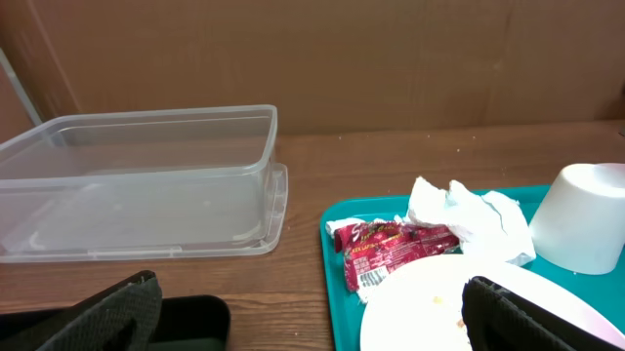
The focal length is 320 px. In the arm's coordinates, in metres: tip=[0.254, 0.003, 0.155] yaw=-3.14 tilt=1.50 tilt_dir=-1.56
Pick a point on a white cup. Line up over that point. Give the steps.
White cup: pixel (578, 220)
Going straight down, the gripper lands: below the picture
Gap right in the picture ≈ 0.233 m
Gap up in the picture ≈ 0.160 m
Picture right, in the arm's axes = (cos(yaw), sin(yaw)) = (cos(-3.14), sin(-3.14)) = (-1.000, -0.002)
Picture up, in the arm's axes = (-sin(yaw), cos(yaw)) = (0.002, -1.000)
Move = gap right × picture right + gap up × picture up = 0.233 × (-1.000, -0.002) + 0.160 × (0.002, -1.000) = (-0.233, -0.160) m
Target = tip + move = (0.254, 0.003) + (-0.233, -0.160) = (0.021, -0.157) m
Distance to move = √((-0.233)² + (-0.160)²) = 0.283 m
Lined up before the move (within 0.02 m)? 0.283 ≥ 0.02, so no
